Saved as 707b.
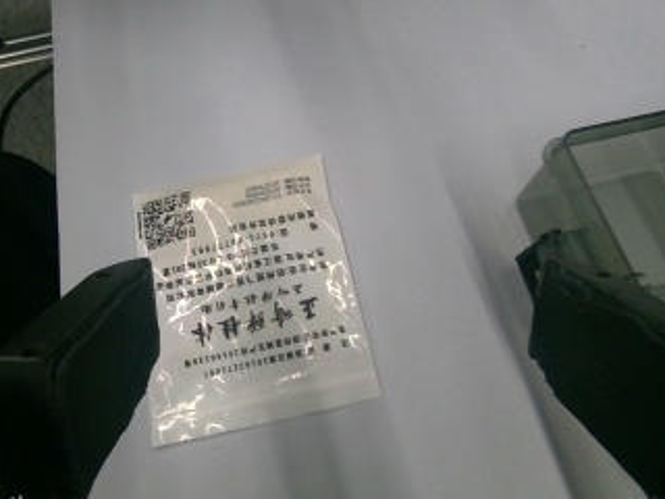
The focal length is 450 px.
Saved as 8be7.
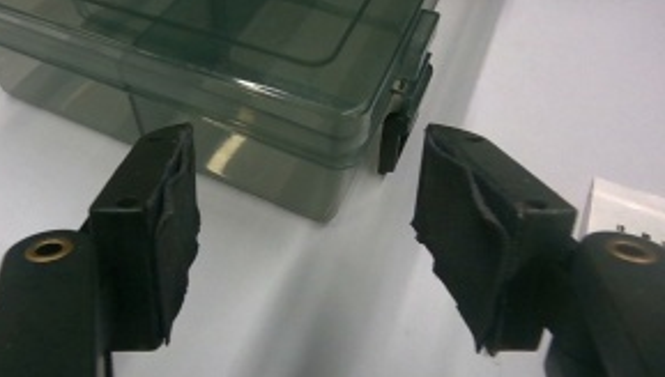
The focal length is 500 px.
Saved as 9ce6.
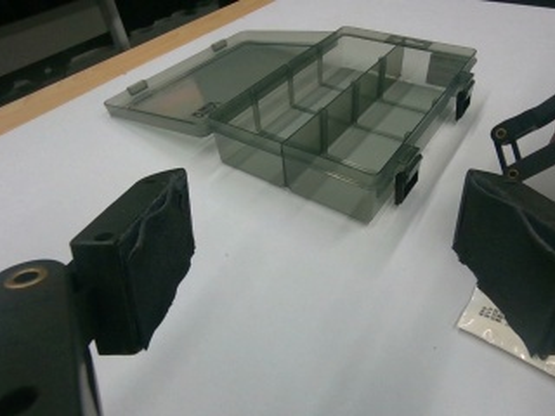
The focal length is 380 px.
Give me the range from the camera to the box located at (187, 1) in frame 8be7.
14.9 cm

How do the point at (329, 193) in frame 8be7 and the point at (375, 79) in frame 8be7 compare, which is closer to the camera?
The point at (375, 79) in frame 8be7

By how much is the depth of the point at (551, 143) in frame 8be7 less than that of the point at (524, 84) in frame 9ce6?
17.1 cm

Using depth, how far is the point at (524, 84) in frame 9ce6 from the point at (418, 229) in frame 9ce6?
23.5 cm

